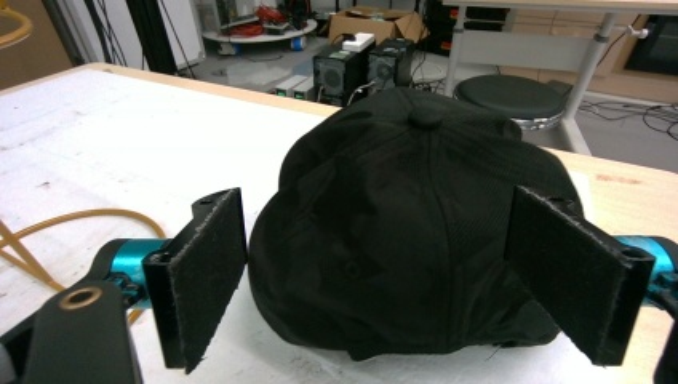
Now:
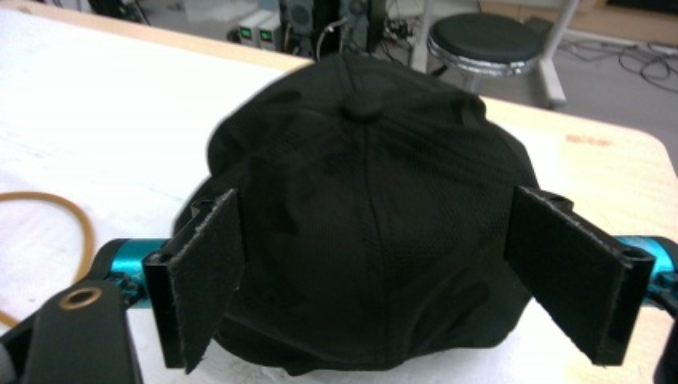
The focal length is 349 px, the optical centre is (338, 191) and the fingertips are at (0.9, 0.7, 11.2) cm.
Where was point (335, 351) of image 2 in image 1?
[402, 325]
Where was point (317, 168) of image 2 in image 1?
[390, 164]
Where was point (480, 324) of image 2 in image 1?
[530, 317]
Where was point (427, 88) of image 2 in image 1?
[473, 111]
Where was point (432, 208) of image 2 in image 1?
[487, 199]
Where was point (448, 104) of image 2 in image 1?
[492, 123]
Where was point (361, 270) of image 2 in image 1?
[429, 244]
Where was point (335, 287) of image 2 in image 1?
[406, 261]
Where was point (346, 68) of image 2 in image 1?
[405, 96]
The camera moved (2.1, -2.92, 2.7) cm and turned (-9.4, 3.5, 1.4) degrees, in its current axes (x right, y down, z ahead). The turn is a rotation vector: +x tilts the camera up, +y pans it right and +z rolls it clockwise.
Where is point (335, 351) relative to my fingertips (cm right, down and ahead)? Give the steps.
In image 1: (402, 325)
Lens distortion: small
Without the rotation = (402, 325) rotated by (9.4, -3.5, -1.4) degrees = (380, 261)
Disparity in y = 261 - 351 = -90 px
Pixels from centre = 261 - 191 = 70 px
Depth = (focal length * move down - pixels from centre * move ahead) / disparity = (349 * (-2.92) - 70 * 2.7) / (-90) = (-1019.08 - 189) / (-90) = -1208.08 / (-90) = 13.4 cm
Right of the camera = (x - centre x) * depth / focal length = (335 - 338) * 13.4 / 349 = -0.1 cm
Down from the camera = (y - centre y) * depth / focal length = (351 - 191) * 13.4 / 349 = 6.1 cm
Offset = (right, down, depth) - fingertips = (-0.1, 6.1, 13.4) - (0.9, 0.7, 11.2) = (-1.0, 5.4, 2.2) cm
Is that point where the fingertips would close? no
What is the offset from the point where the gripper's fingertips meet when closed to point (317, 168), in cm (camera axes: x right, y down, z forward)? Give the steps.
In image 1: (390, 164)
Lens distortion: small
Without the rotation = (390, 164) rotated by (9.4, -3.5, -1.4) degrees = (368, 104)
Disparity in y = 104 - 168 = -64 px
Pixels from centre = 104 - 191 = -87 px
Depth = (focal length * move down - pixels from centre * move ahead) / disparity = (349 * (-2.92) - (-87) * 2.7) / (-64) = (-1019.08 - (-234.9)) / (-64) = -784.18 / (-64) = 12.3 cm
Right of the camera = (x - centre x) * depth / focal length = (317 - 338) * 12.3 / 349 = -0.7 cm
Down from the camera = (y - centre y) * depth / focal length = (168 - 191) * 12.3 / 349 = -0.8 cm
Offset = (right, down, depth) - fingertips = (-0.7, -0.8, 12.3) - (0.9, 0.7, 11.2) = (-1.6, -1.5, 1.1) cm
Is that point where the fingertips would close? maybe
